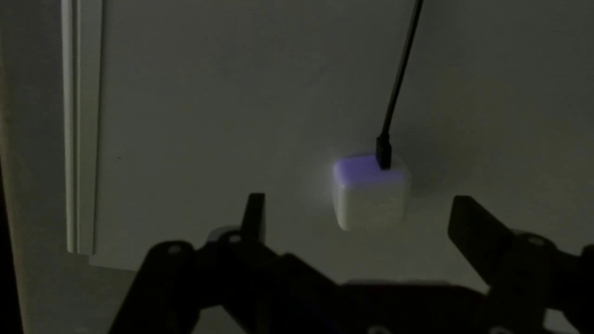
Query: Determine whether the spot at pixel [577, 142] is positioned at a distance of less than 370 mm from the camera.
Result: yes
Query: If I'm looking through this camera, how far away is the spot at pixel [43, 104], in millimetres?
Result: Somewhere near 195 mm.
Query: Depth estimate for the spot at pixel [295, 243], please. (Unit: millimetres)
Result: Looks like 278 mm.
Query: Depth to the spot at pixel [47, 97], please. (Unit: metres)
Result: I'd estimate 0.19 m.
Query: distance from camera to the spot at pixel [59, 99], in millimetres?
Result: It's 193 mm away.
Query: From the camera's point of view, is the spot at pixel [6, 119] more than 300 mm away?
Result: no
